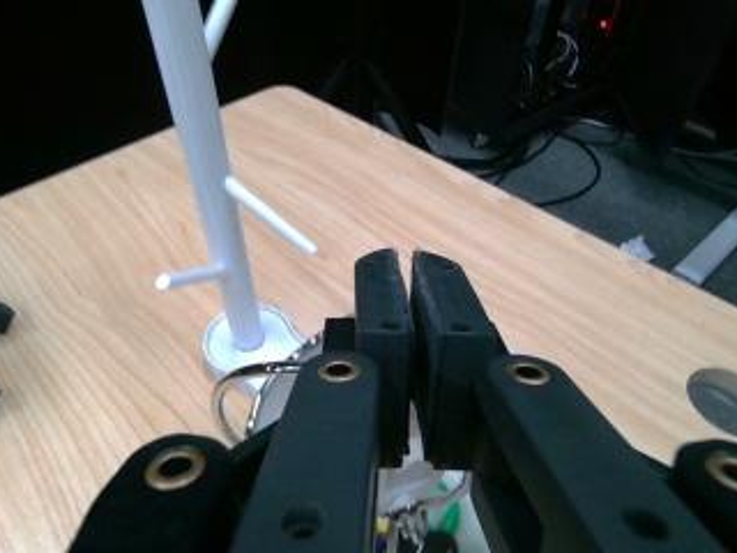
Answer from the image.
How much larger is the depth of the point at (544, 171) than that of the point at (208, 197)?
About 1.378 meters
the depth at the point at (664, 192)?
About 1.548 meters
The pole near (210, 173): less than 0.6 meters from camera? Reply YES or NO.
YES
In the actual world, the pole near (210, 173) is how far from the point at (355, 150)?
About 0.295 meters
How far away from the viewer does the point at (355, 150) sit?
About 0.506 meters
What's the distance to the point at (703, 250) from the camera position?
About 1.316 meters
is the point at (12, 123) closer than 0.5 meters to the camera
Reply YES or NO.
NO
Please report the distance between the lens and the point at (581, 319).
About 0.355 meters
